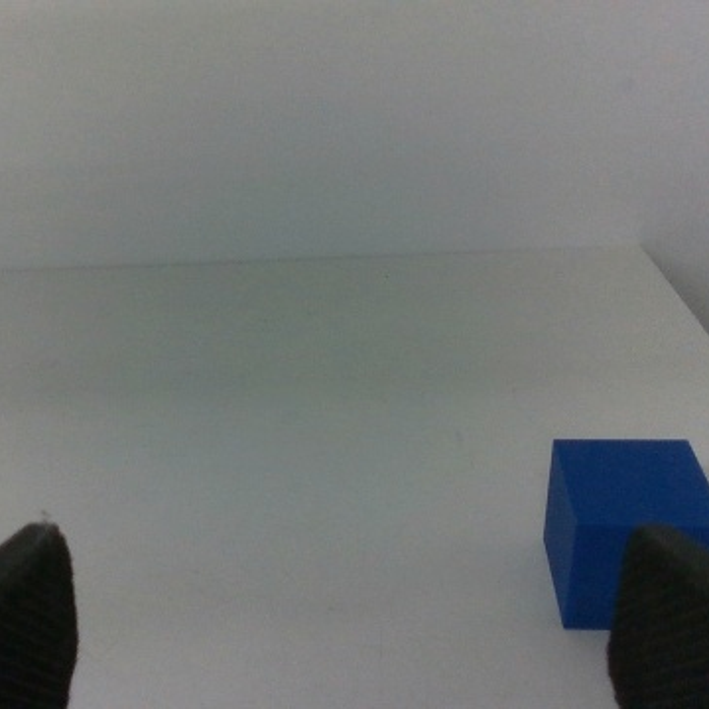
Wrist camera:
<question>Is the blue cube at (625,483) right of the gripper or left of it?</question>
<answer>right</answer>
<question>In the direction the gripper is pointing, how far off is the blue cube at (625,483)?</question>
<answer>about 7.6 in</answer>
